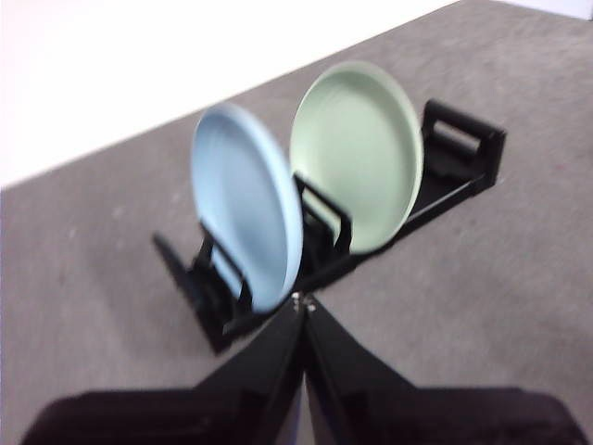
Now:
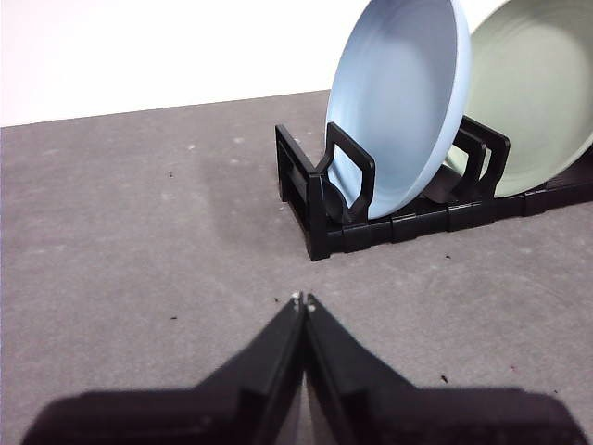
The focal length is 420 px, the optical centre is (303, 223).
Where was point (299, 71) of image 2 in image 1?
[159, 101]
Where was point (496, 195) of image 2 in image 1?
[351, 252]
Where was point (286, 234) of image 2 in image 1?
[188, 330]
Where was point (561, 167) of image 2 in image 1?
[392, 230]
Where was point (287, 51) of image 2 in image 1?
[140, 86]
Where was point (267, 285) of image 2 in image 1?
hidden
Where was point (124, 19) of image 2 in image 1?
out of view
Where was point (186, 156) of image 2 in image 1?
[70, 248]
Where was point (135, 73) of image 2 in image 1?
out of view
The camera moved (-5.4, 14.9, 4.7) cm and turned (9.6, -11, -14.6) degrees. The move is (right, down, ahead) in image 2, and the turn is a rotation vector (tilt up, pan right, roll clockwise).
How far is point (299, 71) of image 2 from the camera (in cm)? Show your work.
Same point in image 1: (159, 101)
Lens distortion: small
With the camera's turn undone = (159, 101) rotated by (-9.6, 11, 14.6) degrees = (271, 157)
Shift in y = 157 - 71 = 86 px
Pixels from centre = 157 - 223 = -66 px
Depth = (focal length * move down - pixels from centre * move ahead) / shift = (420 * 14.9 - (-66) * 4.7) / 86 = (6258 - (-310.2)) / 86 = 6568.2 / 86 = 76.4 cm
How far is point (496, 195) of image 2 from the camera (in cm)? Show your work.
Same point in image 1: (351, 252)
Lens distortion: small
With the camera's turn undone = (351, 252) rotated by (-9.6, 11, 14.6) degrees = (419, 349)
Shift in y = 349 - 195 = 154 px
Pixels from centre = 349 - 223 = 126 px
Depth = (focal length * move down - pixels from centre * move ahead) / shift = (420 * 14.9 - 126 * 4.7) / 154 = (6258 - 592.2) / 154 = 5665.8 / 154 = 36.8 cm
